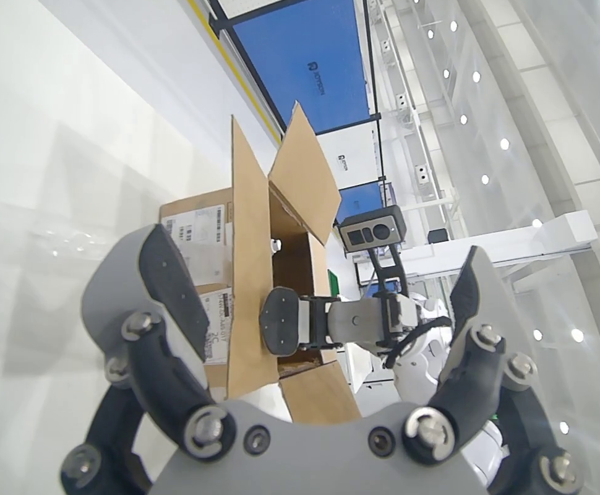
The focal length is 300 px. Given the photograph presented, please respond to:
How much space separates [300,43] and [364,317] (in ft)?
8.726

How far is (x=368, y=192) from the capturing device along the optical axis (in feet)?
14.462

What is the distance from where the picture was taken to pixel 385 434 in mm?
61

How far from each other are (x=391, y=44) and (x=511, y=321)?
305.07 inches

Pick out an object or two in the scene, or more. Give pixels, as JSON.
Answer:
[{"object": "box", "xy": [250, 278]}]

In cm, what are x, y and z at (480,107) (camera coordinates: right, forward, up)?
(357.0, 542.0, 275.7)

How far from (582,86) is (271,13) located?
15.900 feet

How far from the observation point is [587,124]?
3.928 m

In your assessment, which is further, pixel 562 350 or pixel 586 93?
pixel 562 350

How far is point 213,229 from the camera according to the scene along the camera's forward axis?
373 mm

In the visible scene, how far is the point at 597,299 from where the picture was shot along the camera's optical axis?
420.6 centimetres

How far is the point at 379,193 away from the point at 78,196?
4.475m

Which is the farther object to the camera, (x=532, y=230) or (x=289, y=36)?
(x=532, y=230)

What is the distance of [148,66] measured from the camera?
139.9 cm

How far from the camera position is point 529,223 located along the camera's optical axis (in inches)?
193.68

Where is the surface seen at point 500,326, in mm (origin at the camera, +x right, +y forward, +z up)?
(56, 80, -22)

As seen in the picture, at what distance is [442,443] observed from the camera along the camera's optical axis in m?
0.054

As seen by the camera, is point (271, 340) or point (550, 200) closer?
point (271, 340)
